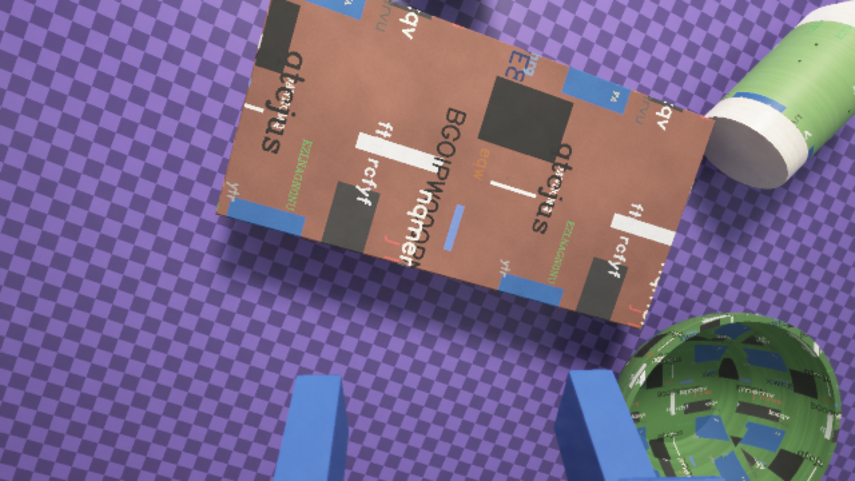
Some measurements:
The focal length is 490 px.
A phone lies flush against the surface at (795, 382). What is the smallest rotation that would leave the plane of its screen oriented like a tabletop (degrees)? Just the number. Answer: 65
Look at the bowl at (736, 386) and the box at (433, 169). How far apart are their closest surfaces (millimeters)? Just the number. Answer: 9
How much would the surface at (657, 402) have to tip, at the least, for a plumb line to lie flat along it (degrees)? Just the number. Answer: 90
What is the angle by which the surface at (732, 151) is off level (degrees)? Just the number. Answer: 90
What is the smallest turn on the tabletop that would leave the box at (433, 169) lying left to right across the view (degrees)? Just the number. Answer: 17
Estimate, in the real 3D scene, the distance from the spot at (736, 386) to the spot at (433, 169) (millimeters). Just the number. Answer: 256
